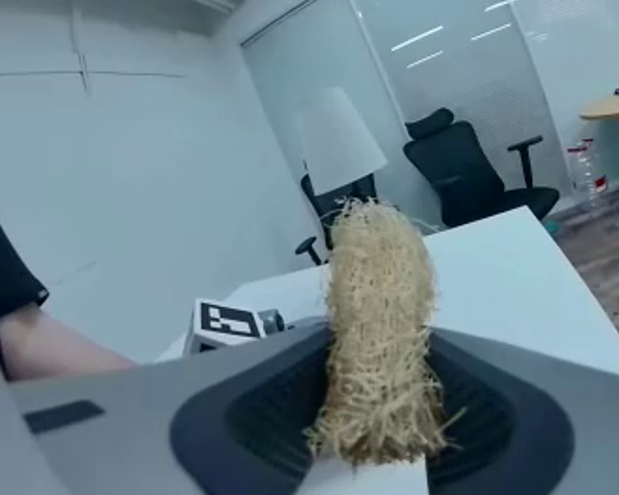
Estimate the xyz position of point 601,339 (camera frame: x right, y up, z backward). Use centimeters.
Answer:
(27.8, -11.1, -19.1)

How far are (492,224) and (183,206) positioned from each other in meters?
1.835

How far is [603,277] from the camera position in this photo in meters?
0.992

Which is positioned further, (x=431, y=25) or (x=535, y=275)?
(x=431, y=25)

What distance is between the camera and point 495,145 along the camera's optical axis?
1700 mm

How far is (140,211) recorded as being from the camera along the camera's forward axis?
5.396 ft

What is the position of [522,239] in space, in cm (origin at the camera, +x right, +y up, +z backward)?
(37.9, -0.1, -42.3)

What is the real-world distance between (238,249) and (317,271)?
4.719 ft

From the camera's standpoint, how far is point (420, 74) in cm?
172.9

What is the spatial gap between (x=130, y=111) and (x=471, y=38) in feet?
7.918

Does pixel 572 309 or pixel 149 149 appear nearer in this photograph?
pixel 572 309

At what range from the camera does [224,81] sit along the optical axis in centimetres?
233.6

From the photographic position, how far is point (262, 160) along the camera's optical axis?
8.252ft

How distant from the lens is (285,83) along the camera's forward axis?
224.6 cm

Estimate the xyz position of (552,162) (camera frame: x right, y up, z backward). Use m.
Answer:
(1.779, 0.570, -1.540)

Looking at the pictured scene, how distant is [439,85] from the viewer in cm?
170.3

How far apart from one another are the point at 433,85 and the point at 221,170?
174.8 centimetres

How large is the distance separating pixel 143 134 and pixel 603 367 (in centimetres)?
221.2

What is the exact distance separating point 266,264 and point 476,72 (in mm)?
2184

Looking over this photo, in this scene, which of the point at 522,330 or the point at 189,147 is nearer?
the point at 522,330

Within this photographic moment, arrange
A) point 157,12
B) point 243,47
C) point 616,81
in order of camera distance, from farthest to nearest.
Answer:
1. point 243,47
2. point 157,12
3. point 616,81

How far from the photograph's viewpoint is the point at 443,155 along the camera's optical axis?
155.2cm

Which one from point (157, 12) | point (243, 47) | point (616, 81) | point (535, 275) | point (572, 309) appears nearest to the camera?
point (572, 309)
